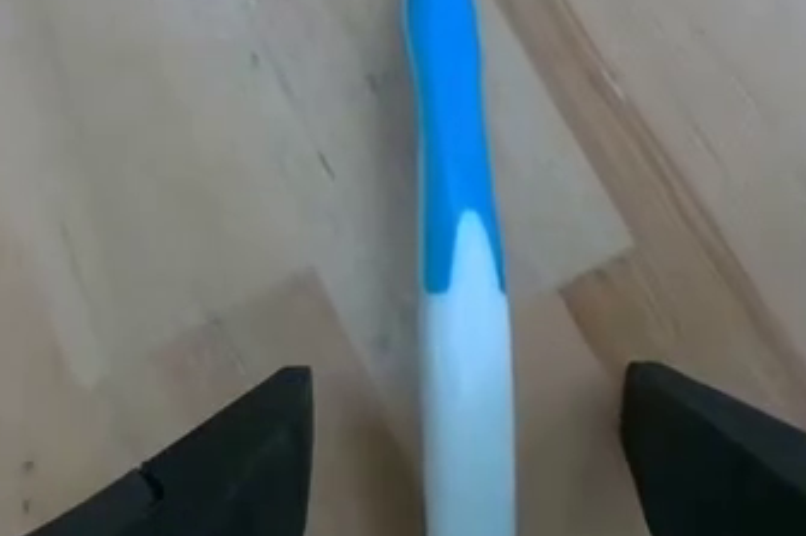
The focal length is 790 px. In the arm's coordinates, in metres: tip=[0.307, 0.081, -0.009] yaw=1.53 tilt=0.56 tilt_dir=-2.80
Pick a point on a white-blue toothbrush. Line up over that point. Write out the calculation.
White-blue toothbrush: at (465, 318)
Going straight down, the gripper lands at: (485, 403)
Error right in the picture ≈ 0.000 m
Error up in the picture ≈ 0.011 m
Picture right, in the arm's axes = (cos(yaw), sin(yaw)) = (cos(1.53), sin(1.53)) = (0.041, 0.999)
Picture up, in the arm's axes = (-sin(yaw), cos(yaw)) = (-0.999, 0.041)
Move = error right × picture right + error up × picture up = 0.000 × (0.041, 0.999) + 0.011 × (-0.999, 0.041) = (-0.011, 0.000) m
Goal = tip + move = (0.307, 0.081) + (-0.011, 0.000) = (0.296, 0.081) m
Length of the move = √((-0.011)² + 0.000²) = 0.011 m
Lined up before moving (within 0.02 m)? 0.011 < 0.02, so yes
